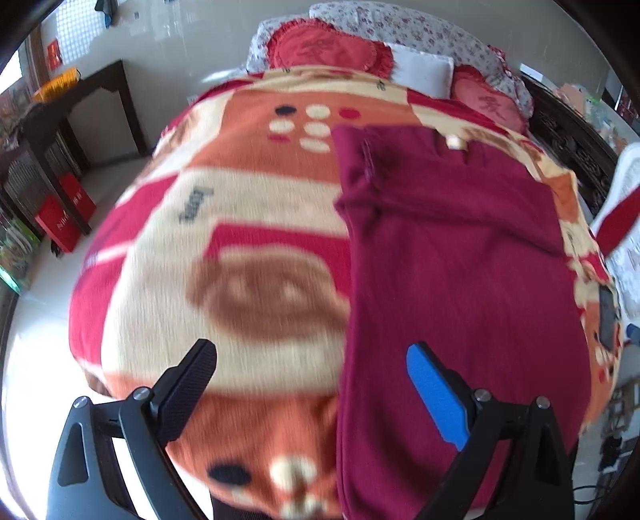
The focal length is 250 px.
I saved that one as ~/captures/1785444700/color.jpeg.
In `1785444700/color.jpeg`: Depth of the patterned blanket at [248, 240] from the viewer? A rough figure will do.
approx. 231 mm

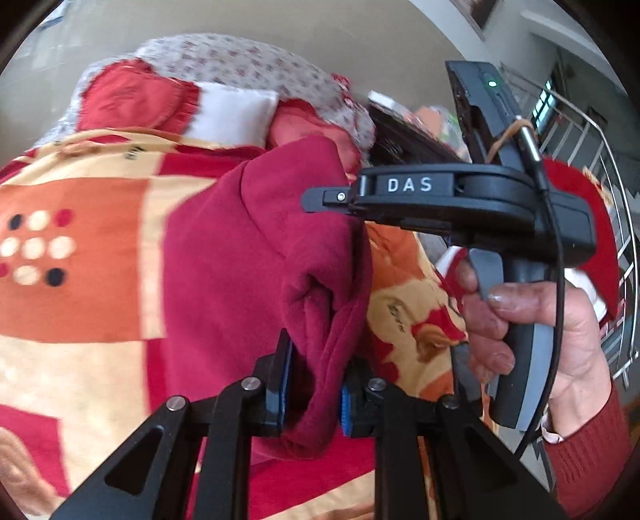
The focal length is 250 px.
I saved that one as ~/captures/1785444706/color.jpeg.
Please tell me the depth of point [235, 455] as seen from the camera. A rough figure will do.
approx. 46 mm

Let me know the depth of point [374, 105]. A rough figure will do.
approx. 1150 mm

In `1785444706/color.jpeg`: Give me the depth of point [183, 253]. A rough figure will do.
approx. 168 mm

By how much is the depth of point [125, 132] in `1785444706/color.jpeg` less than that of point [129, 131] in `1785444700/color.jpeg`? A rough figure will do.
819 mm

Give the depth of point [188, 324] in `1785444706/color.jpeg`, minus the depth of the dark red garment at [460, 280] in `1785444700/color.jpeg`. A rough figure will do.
-66 mm

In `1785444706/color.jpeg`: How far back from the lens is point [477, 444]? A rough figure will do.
approx. 47 mm

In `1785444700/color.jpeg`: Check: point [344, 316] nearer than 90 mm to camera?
nope

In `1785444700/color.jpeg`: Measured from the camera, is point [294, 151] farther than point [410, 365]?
yep

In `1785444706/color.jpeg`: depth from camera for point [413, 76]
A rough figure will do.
approx. 1085 mm

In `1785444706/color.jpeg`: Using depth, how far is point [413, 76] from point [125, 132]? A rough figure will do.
approx. 1613 mm

